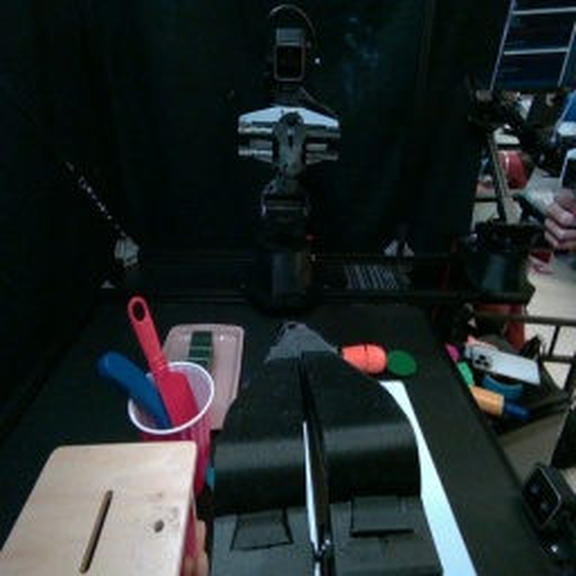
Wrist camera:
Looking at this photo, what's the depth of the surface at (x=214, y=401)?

22.1 in

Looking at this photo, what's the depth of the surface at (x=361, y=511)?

2.8 in

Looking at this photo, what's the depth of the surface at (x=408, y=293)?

31.2 in

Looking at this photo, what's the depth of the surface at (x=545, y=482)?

16.4 in

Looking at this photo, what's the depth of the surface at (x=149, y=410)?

15.8 in

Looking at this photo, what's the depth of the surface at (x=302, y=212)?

29.6 in

